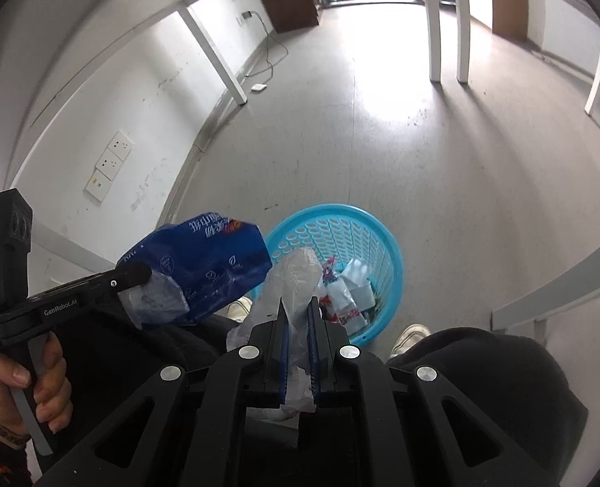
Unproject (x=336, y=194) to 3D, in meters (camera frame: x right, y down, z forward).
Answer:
(0.116, -0.157, 0.785)

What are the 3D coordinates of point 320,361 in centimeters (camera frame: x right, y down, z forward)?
(0.7, 3.7, 7.3)

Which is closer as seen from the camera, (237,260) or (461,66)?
(237,260)

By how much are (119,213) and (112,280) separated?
0.76 meters

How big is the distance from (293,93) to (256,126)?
281mm

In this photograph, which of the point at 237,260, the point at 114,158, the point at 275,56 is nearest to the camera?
the point at 237,260

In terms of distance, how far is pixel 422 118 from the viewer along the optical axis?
0.82 meters

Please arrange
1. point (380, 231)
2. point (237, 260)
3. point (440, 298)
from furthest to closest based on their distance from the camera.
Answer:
point (440, 298) → point (380, 231) → point (237, 260)

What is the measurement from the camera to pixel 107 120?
0.60m

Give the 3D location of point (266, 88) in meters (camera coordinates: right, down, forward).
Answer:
(-0.188, -0.877, 1.224)

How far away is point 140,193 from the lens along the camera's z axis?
2.634 feet

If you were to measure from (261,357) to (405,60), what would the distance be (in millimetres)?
1535

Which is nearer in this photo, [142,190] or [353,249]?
[353,249]

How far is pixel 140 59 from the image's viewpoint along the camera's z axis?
2.154 ft

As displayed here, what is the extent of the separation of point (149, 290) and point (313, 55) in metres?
1.68

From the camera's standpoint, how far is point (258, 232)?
27.9 centimetres

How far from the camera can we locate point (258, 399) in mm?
63

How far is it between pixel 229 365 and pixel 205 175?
1095 mm

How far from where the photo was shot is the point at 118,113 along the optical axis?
2.104 feet

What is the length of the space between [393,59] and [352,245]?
4.024 ft

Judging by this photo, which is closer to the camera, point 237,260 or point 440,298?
point 237,260

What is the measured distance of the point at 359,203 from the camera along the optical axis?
0.75 meters

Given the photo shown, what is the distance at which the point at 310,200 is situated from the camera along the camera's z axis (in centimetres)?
80.5
